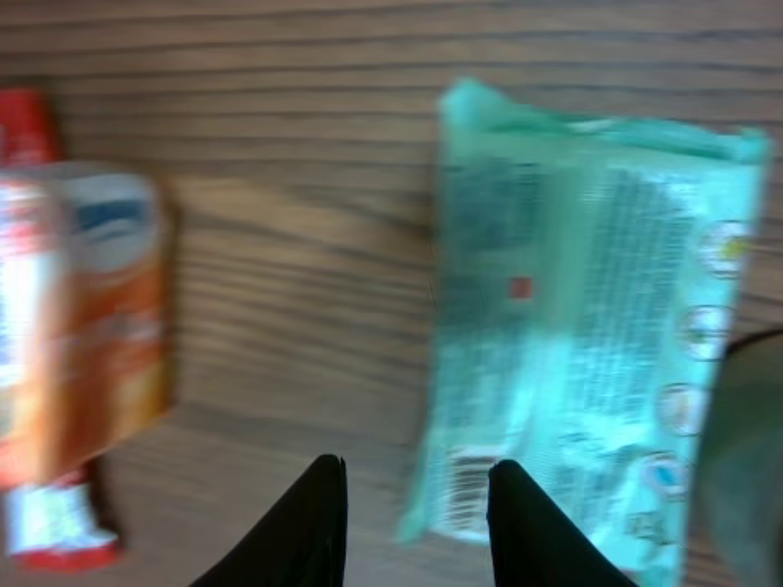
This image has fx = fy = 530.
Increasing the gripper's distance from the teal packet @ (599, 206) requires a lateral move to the left.
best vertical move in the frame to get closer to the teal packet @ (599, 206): up
